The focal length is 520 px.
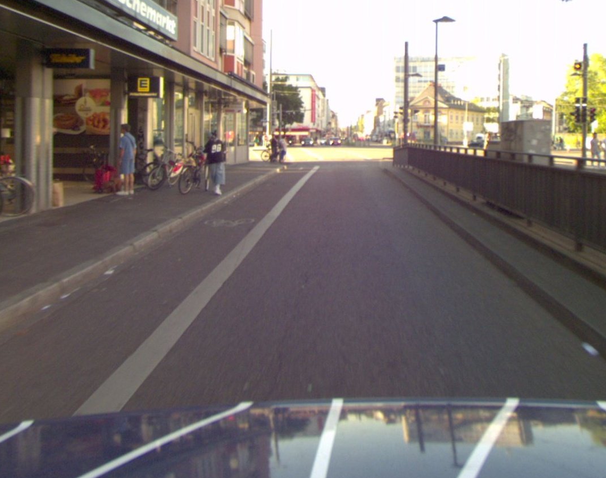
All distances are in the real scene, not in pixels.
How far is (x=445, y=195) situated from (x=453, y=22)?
555 cm

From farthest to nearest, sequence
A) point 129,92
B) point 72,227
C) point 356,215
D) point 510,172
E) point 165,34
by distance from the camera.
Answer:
point 129,92, point 165,34, point 356,215, point 72,227, point 510,172

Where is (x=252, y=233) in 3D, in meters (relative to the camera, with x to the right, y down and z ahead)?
(-0.88, -0.14, 9.19)

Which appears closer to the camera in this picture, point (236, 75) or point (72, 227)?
point (72, 227)

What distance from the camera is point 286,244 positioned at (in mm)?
8190

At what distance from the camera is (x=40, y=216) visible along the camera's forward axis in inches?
381

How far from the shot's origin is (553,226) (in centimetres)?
574

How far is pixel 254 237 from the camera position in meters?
8.91

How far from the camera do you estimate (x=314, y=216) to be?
10.7 metres

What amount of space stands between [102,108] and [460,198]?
9738mm

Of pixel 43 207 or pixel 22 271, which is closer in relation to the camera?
pixel 22 271

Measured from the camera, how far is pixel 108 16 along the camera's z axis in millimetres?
9035

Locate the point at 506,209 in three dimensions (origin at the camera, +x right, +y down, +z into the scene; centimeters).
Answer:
(299, -43, 750)

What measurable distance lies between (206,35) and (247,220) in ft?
30.3

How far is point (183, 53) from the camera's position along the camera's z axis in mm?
15172

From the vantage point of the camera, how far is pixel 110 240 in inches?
326

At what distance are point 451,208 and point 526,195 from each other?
11.8 ft

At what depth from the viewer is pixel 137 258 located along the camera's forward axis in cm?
749

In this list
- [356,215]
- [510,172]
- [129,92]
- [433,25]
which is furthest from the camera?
[433,25]

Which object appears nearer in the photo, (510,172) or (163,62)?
(510,172)

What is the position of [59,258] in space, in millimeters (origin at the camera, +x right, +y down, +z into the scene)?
(-3237, 199, 7313)

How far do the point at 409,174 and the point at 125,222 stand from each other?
413 inches

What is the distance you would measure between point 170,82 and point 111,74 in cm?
330
